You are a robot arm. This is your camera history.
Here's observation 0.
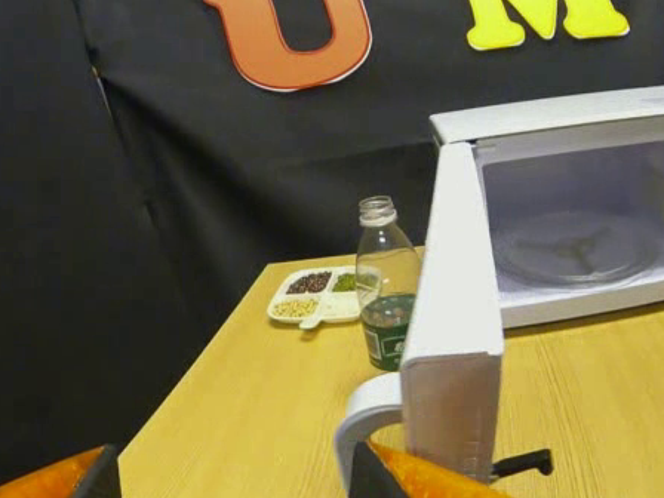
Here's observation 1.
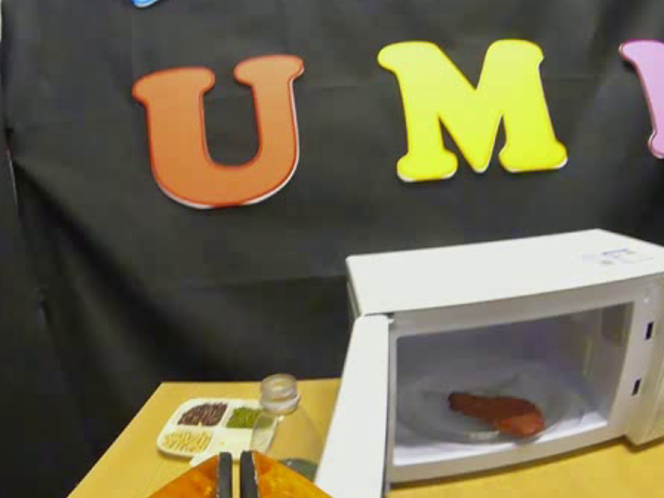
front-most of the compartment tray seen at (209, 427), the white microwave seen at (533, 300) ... the white microwave
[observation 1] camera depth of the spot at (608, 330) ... 46.7 centimetres
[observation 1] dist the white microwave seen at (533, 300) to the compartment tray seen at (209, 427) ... 44.2 centimetres
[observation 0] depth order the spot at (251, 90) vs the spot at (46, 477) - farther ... the spot at (251, 90)
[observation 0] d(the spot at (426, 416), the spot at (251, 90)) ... 81.9 centimetres
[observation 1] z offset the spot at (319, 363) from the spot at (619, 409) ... 39.2 centimetres
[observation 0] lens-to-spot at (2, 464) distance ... 59.2 centimetres
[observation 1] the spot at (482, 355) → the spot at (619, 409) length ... 24.6 centimetres
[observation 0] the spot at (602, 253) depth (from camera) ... 52.9 centimetres
